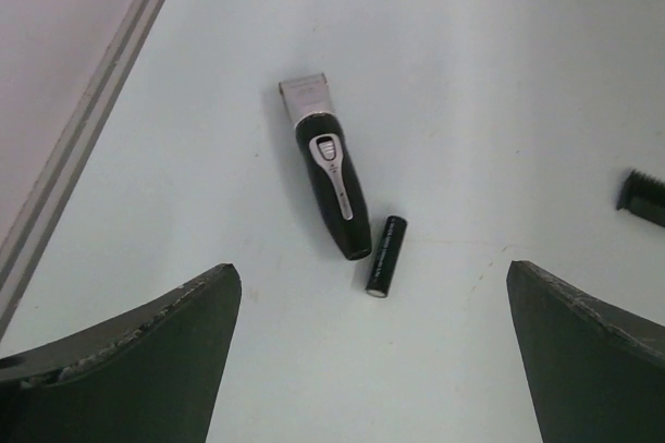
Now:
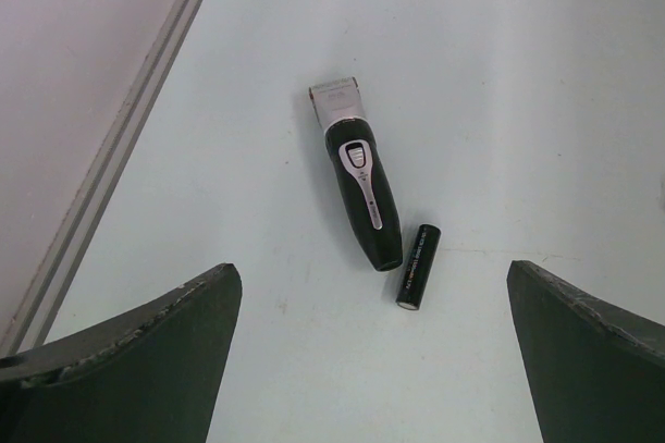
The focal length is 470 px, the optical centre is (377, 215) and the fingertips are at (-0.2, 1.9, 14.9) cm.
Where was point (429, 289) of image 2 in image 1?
[396, 277]
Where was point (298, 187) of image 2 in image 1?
[268, 180]
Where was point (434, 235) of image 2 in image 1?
[402, 226]
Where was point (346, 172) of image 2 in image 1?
[317, 165]
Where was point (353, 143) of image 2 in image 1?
[323, 136]
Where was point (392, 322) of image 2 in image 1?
[361, 309]
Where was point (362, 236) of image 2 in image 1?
[333, 226]
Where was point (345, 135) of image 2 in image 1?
[315, 129]
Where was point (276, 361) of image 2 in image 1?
[248, 348]
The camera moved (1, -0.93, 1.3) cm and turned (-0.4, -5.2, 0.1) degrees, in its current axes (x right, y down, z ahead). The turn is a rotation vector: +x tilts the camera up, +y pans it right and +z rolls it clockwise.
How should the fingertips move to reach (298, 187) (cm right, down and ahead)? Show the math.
Match in image 1: (268, 180)
Lens distortion: small
With the camera's turn undone = (268, 180) rotated by (0.4, 5.2, -0.1) degrees = (312, 177)
Parallax in x = 312 - 298 = 14 px
Pixels from centre = 312 - 377 = -65 px
Depth = (focal length * move right - pixels from centre * move ahead) / parallax = (470 * 1 - (-65) * 1.3) / 14 = (470 - (-84.5)) / 14 = 554.5 / 14 = 39.6 cm
Right of the camera = (x - centre x) * depth / focal length = (298 - 377) * 39.6 / 470 = -6.7 cm
Down from the camera = (y - centre y) * depth / focal length = (187 - 215) * 39.6 / 470 = -2.4 cm
From the fingertips = (right, down, depth) - fingertips = (-6.7, -2.4, 39.6) - (-0.2, 1.9, 14.9) = (-6.5, -4.3, 24.7) cm
Would the fingertips close on that exact spot? no
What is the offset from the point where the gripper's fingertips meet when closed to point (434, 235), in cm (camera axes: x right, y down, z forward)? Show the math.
Match in image 1: (402, 226)
Lens distortion: small
With the camera's turn undone = (402, 226) rotated by (0.4, 5.2, -0.1) degrees = (445, 223)
Parallax in y = 223 - 235 = -12 px
Pixels from centre = 223 - 215 = 8 px
Depth = (focal length * move down - pixels from centre * move ahead) / parallax = (470 * (-0.93) - 8 * 1.3) / (-12) = (-437.1 - 10.4) / (-12) = -447.5 / (-12) = 37.3 cm
Right of the camera = (x - centre x) * depth / focal length = (434 - 377) * 37.3 / 470 = 4.5 cm
Down from the camera = (y - centre y) * depth / focal length = (235 - 215) * 37.3 / 470 = 1.6 cm
From the fingertips = (right, down, depth) - fingertips = (4.5, 1.6, 37.3) - (-0.2, 1.9, 14.9) = (4.7, -0.3, 22.4) cm
Would the fingertips close on that exact spot? no
